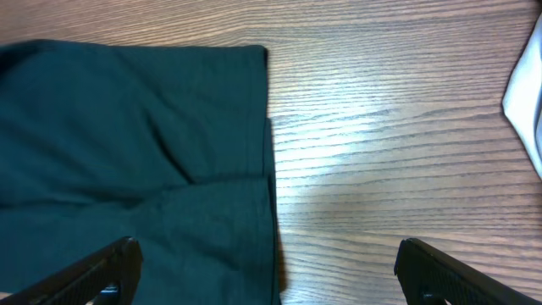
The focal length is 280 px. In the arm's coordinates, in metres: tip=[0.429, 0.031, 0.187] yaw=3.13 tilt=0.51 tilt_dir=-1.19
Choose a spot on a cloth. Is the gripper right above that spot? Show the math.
Cloth: pixel (522, 96)
Spot straight below the gripper: (308, 193)
Offset right in the picture: about 0.184 m
Offset up in the picture: about 0.091 m
Picture right, in the arm's axes = (cos(yaw), sin(yaw)) = (cos(3.13), sin(3.13)) = (-1.000, 0.012)
Picture up, in the arm's axes = (-sin(yaw), cos(yaw)) = (-0.012, -1.000)
Move = offset right * picture right + offset up * picture up = 0.184 * (-1.000, 0.012) + 0.091 * (-0.012, -1.000) = (-0.185, -0.089) m
New position = tip + move = (0.429, 0.031) + (-0.185, -0.089) = (0.244, -0.058) m
Length of the move = sqrt((-0.185)^2 + (-0.089)^2) = 0.205 m
Lined up (within 0.02 m)? 0.205 >= 0.02, so no
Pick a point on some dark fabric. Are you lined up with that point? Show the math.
Dark fabric: pixel (136, 151)
Spot straight below the gripper: (308, 193)
Offset right in the picture: about -0.207 m
Offset up in the picture: about 0.043 m
Picture right, in the arm's axes = (cos(yaw), sin(yaw)) = (cos(3.13), sin(3.13)) = (-1.000, 0.012)
Picture up, in the arm's axes = (-sin(yaw), cos(yaw)) = (-0.012, -1.000)
Move = offset right * picture right + offset up * picture up = -0.207 * (-1.000, 0.012) + 0.043 * (-0.012, -1.000) = (0.206, -0.045) m
New position = tip + move = (0.429, 0.031) + (0.206, -0.045) = (0.635, -0.014) m
Length of the move = sqrt(0.206^2 + (-0.045)^2) = 0.211 m
Lined up (within 0.02 m)? 0.211 >= 0.02, so no
